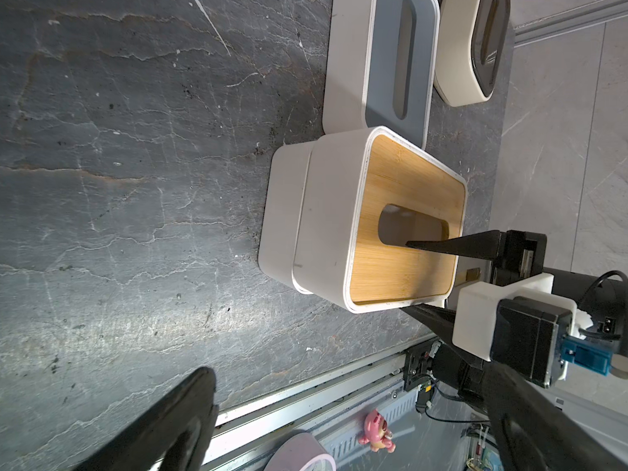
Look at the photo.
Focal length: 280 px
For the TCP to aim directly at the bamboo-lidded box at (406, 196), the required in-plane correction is 44 mm to the right and 9 mm up.
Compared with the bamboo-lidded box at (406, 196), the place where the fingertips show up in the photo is lower.
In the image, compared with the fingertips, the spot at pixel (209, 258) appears higher.
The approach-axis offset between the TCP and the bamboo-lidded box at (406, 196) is 145 mm.
